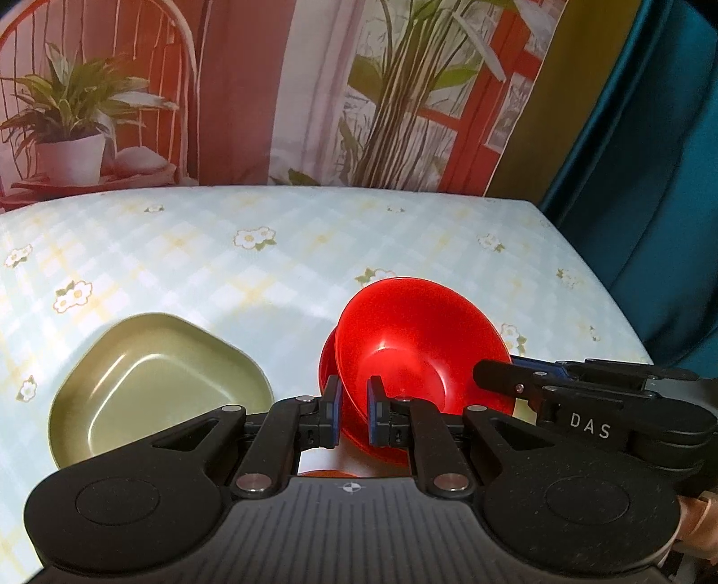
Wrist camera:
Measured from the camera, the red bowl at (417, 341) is 221 mm away.
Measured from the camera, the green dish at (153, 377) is 199 mm away.
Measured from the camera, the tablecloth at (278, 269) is 306 mm away.
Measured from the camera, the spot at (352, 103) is 410 mm away.
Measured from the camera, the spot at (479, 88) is 406 mm away.
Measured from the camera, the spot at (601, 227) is 475 mm away.
